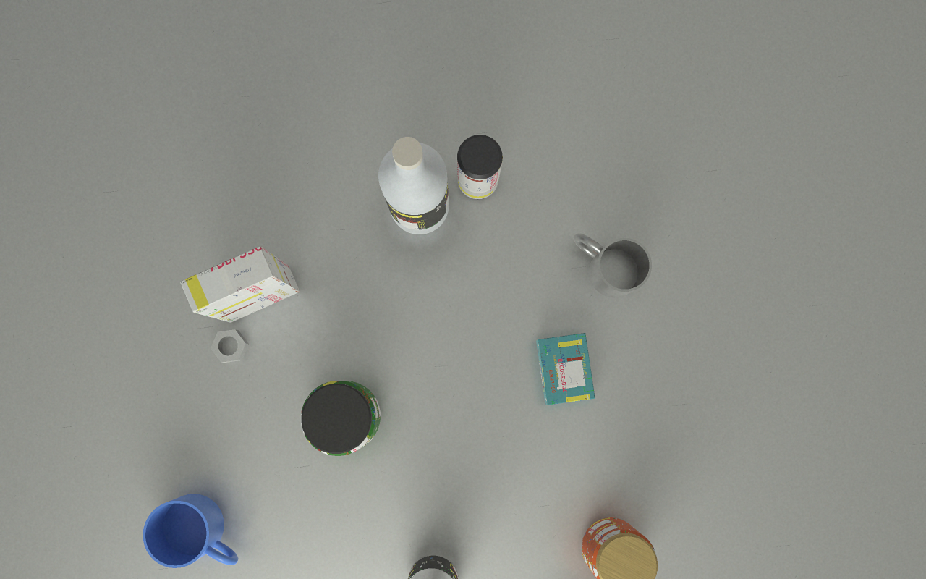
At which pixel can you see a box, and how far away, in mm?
[565,369], 1250 mm

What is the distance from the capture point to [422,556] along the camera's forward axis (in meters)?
1.255

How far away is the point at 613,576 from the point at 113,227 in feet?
2.474

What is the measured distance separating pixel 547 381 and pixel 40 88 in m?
0.757

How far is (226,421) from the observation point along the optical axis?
127.7 centimetres

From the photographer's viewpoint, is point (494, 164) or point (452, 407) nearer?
point (494, 164)

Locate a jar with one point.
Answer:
(618, 551)

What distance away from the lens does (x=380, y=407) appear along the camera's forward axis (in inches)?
50.35

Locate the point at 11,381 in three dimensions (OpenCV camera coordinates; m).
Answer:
(-0.572, 0.116, 1.281)

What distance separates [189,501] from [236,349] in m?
0.197

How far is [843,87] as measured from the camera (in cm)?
132.0

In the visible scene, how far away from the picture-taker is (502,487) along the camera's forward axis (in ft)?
4.167

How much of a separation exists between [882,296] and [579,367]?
15.93 inches

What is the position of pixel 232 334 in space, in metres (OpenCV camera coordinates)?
(-0.288, 0.056, 1.267)

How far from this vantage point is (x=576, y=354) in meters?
1.252

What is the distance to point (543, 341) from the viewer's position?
125.3cm

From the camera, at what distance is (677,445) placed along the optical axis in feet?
4.185

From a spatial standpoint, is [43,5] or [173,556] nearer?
[173,556]

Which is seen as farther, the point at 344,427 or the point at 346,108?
the point at 346,108
